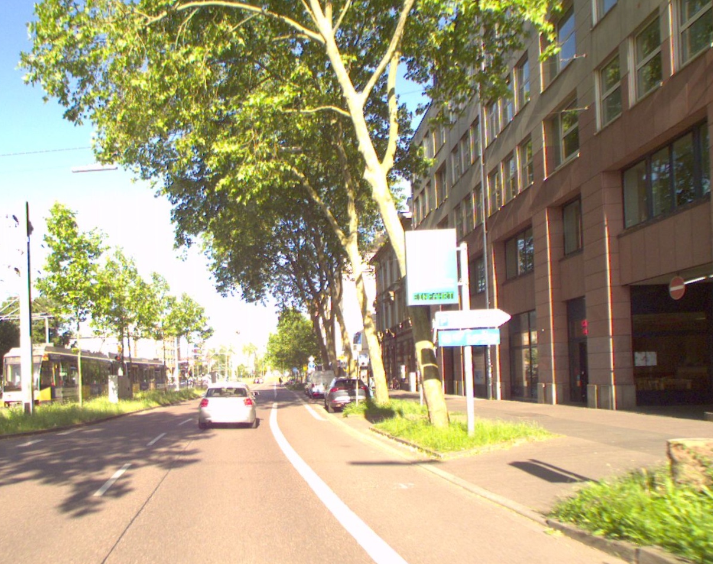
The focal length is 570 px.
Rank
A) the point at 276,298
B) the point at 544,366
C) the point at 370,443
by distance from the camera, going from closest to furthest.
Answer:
the point at 370,443
the point at 544,366
the point at 276,298

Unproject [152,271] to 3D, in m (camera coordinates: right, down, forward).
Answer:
(-14.61, -0.92, 39.33)

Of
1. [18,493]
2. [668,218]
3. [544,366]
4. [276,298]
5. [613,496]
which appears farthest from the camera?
[276,298]

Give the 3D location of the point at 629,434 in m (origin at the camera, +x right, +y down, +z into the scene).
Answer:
(5.28, 3.12, 12.87)

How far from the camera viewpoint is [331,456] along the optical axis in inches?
432

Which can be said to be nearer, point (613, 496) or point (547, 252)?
point (613, 496)

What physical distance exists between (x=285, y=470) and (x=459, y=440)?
3.77 m

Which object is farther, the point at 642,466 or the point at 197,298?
the point at 197,298

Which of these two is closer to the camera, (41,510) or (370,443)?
(41,510)

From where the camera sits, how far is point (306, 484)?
7892 millimetres

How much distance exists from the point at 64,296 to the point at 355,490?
17.8m

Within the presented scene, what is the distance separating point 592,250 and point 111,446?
16.4 meters

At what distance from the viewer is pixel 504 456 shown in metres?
10.5

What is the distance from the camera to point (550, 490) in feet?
25.0

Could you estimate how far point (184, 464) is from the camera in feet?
30.6

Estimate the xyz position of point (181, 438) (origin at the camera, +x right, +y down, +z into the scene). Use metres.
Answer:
(-4.33, 3.78, 13.30)

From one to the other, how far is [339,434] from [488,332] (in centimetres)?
1648

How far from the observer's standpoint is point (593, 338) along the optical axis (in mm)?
20815

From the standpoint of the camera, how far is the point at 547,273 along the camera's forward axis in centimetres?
2415

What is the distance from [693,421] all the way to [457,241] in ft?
69.6

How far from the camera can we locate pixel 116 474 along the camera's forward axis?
809 cm

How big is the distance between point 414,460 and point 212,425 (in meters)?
9.00

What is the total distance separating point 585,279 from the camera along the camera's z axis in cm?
2228
